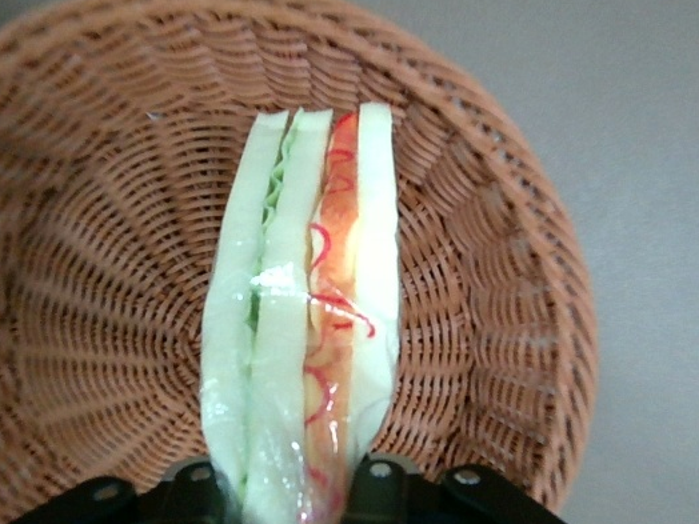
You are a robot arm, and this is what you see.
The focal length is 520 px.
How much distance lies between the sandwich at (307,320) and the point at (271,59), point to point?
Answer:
About 11.7 cm.
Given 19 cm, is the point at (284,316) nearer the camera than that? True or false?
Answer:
True
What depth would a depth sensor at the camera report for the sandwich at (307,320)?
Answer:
It's 12.4 cm away.
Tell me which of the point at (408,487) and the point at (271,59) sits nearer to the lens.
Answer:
It's the point at (408,487).
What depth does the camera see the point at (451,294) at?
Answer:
23.0 cm, roughly.
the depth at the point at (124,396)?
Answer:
24.4 cm.
